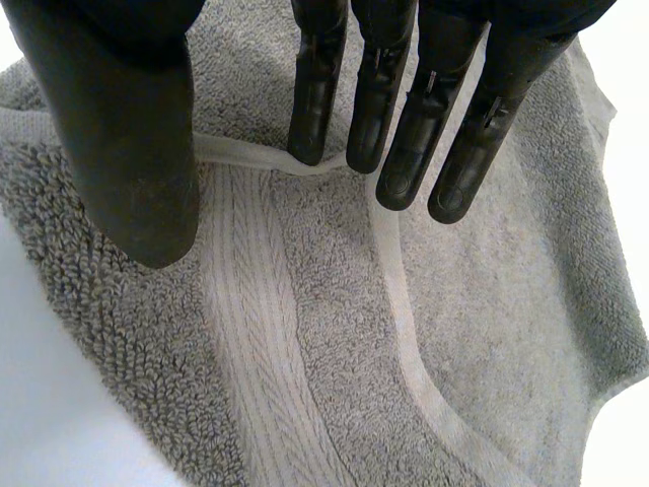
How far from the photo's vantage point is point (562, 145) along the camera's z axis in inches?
11.52

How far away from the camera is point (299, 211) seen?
0.170 metres

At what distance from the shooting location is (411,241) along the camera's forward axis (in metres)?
0.213

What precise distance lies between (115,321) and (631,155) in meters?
0.640

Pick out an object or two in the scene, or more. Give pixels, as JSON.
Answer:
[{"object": "pale hem band", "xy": [254, 303]}]

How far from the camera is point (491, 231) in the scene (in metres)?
0.260

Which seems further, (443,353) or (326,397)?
(443,353)

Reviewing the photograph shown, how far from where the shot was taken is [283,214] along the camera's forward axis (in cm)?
16.5

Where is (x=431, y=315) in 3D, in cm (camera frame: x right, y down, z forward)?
(5.9, 4.0, 21.5)

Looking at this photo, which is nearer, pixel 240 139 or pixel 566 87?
pixel 240 139

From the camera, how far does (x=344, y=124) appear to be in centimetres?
19.0

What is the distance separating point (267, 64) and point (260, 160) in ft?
0.147

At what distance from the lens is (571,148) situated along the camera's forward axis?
291 mm

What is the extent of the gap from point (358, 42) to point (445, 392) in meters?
0.189

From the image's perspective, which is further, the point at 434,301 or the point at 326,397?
the point at 434,301

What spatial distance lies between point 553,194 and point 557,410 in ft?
0.513

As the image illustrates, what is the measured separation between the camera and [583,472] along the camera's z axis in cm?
31.9

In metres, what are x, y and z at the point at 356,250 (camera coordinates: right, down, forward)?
(0.016, 0.005, 0.186)
